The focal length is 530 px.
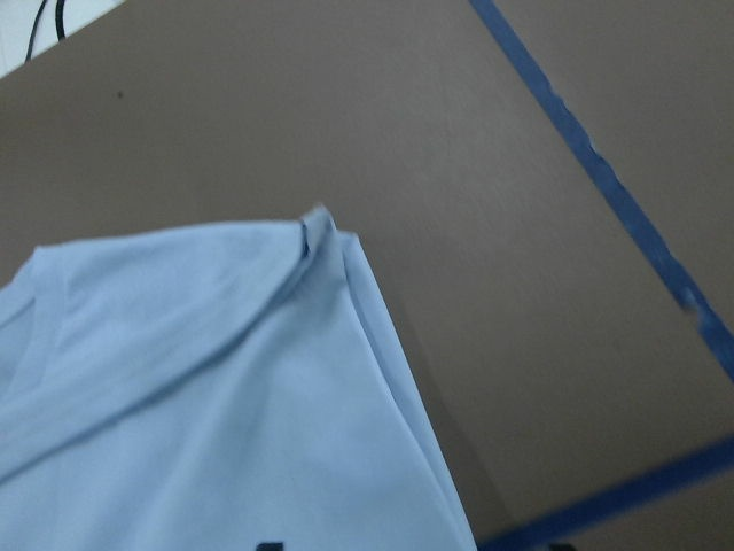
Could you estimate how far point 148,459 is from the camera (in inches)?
9.86

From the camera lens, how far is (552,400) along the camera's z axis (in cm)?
21.4

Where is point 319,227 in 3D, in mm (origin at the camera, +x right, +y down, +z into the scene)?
(-25, -23, 265)

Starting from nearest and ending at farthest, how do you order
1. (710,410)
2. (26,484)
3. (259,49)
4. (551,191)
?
(710,410)
(551,191)
(26,484)
(259,49)

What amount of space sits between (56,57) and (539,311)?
1.182 ft

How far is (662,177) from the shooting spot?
22.9 cm

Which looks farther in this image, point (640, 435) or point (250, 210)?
point (250, 210)

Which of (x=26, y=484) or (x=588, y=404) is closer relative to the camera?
(x=588, y=404)

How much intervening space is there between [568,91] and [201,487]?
0.822 feet

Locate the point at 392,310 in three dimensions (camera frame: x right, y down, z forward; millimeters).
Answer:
(11, 17, 245)

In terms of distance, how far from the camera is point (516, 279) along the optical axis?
23.3cm

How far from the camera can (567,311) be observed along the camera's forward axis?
0.22 meters

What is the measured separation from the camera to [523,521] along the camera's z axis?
20.4 cm

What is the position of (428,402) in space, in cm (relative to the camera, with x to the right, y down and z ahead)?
(2.6, 5.5, 22.7)

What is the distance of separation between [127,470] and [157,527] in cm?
3.2

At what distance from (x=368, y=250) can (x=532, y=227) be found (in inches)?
3.01

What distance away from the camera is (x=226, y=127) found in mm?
305

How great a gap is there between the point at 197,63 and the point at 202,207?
10.0 cm

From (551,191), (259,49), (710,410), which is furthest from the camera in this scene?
(259,49)

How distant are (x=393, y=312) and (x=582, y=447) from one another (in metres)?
0.10

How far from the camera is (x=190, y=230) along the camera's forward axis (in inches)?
11.30

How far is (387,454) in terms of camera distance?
219 mm

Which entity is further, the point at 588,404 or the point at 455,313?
the point at 455,313
